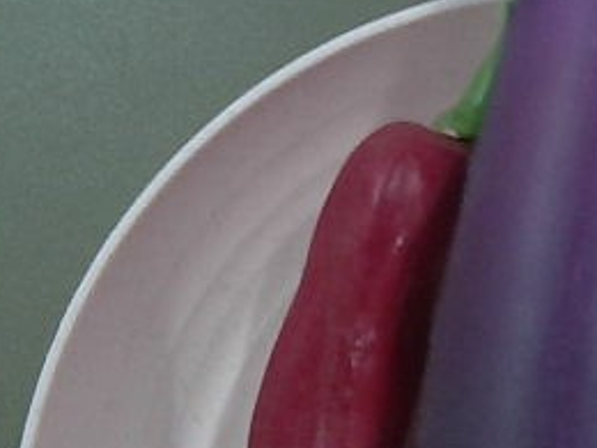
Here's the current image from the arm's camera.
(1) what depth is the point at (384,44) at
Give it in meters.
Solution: About 0.206 m from the camera.
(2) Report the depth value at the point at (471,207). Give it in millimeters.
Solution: 157 mm, roughly.
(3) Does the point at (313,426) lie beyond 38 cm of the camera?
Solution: no
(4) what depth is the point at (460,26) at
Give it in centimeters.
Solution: That's 20.3 cm.
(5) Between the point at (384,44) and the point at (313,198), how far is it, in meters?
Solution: Straight line: 0.035 m.
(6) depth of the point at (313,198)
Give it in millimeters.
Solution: Around 219 mm.
